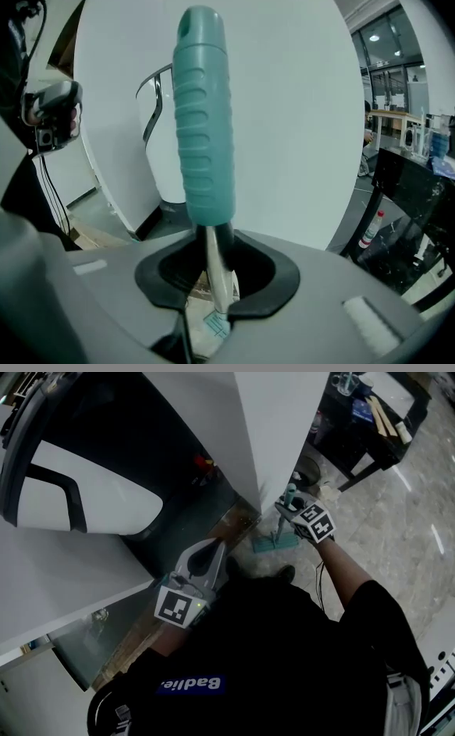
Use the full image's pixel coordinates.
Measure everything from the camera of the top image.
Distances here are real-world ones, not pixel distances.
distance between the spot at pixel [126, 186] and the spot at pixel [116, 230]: 64.4 centimetres
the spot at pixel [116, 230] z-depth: 86.4 centimetres
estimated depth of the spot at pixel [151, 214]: 83.7 centimetres
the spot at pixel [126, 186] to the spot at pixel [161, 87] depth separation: 22.5 centimetres
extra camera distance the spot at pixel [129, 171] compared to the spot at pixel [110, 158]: 12.7 centimetres
